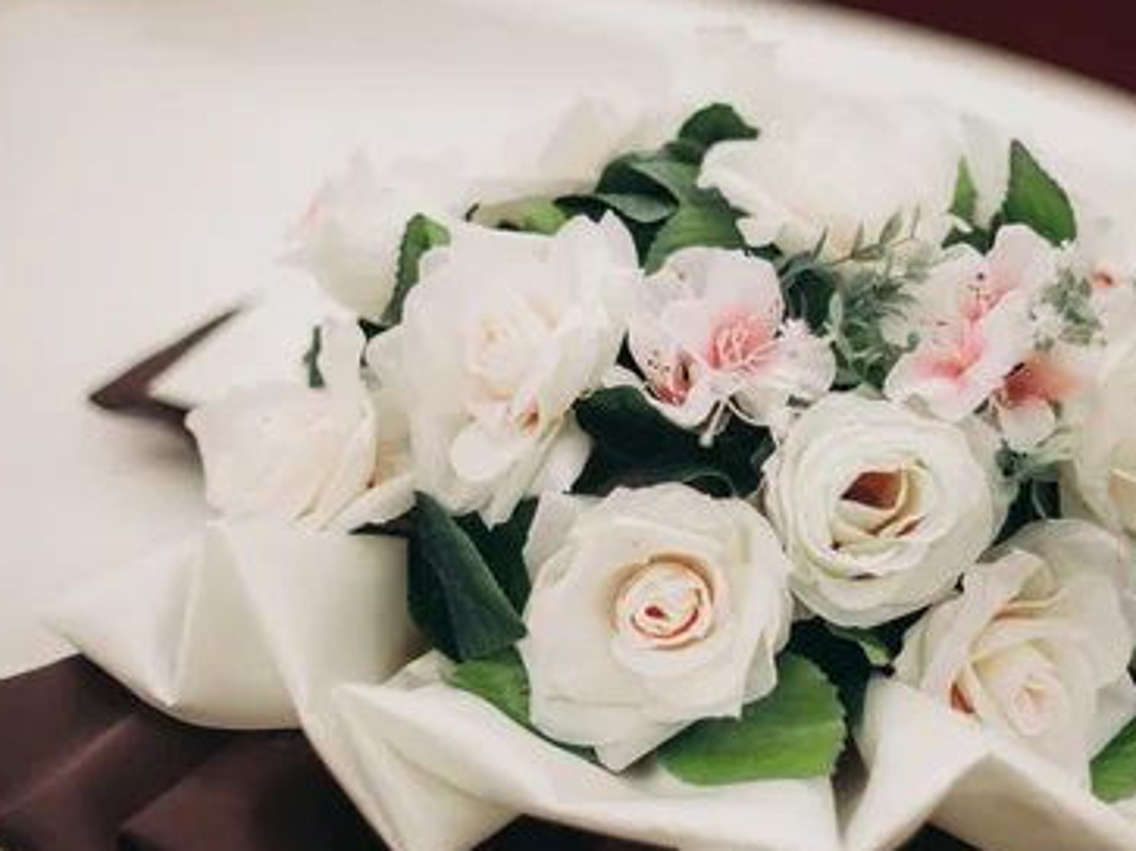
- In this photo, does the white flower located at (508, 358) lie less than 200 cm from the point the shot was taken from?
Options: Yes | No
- Yes
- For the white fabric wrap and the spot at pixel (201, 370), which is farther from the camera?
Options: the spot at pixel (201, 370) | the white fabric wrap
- the spot at pixel (201, 370)
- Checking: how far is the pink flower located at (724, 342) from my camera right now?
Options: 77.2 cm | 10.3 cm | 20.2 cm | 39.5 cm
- 77.2 cm
